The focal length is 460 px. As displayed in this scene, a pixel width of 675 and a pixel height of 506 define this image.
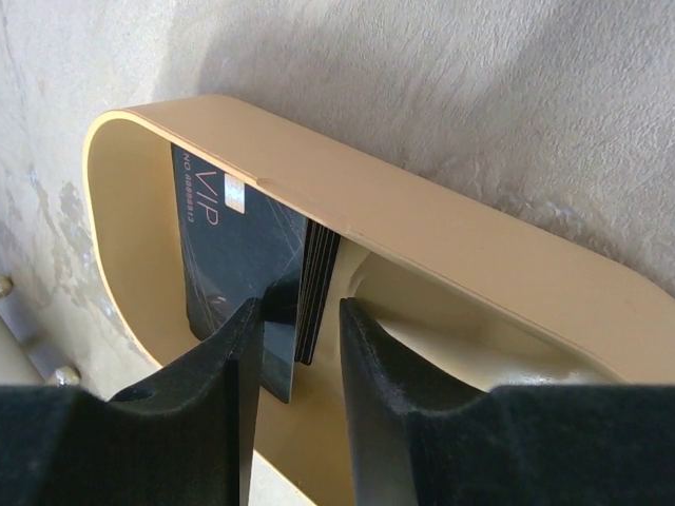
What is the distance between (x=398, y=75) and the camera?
0.119 meters

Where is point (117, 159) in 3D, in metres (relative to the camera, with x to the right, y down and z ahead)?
(-0.075, -0.032, 0.150)

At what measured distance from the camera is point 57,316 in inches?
15.22

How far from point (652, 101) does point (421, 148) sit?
5.0 centimetres

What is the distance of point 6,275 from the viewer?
0.442 metres

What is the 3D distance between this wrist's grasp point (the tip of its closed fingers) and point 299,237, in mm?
33

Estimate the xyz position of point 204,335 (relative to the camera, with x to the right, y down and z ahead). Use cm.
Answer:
(-5.4, 3.4, 18.2)

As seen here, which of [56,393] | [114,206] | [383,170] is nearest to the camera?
[56,393]

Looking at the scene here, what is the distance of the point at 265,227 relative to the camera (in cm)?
13.1

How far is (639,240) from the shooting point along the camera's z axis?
0.101 m

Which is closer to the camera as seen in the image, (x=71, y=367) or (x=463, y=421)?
(x=463, y=421)

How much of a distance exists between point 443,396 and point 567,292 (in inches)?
1.24

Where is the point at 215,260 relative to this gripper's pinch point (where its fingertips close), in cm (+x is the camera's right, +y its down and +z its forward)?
(-3.0, -1.5, 0.5)

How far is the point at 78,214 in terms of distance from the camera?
0.897 ft

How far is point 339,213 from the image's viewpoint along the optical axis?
0.094 meters

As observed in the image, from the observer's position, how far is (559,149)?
10.4 centimetres

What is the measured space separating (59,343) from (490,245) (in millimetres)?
446

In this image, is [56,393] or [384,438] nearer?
[56,393]

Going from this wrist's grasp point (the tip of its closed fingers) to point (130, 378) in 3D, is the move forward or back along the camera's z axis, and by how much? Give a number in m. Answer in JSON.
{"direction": "forward", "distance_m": 0.185}

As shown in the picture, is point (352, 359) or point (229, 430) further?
point (352, 359)

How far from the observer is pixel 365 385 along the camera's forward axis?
0.276 ft

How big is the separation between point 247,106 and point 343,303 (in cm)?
6.7

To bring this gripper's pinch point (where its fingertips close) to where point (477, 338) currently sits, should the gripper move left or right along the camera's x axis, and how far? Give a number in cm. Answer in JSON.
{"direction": "right", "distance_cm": 5.1}

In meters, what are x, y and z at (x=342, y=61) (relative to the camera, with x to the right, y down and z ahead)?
(0.001, -0.053, 0.127)

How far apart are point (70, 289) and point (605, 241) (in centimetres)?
35.3

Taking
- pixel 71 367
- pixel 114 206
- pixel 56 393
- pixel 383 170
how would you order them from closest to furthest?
pixel 56 393 < pixel 383 170 < pixel 114 206 < pixel 71 367

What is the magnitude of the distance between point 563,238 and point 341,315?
2.51 inches
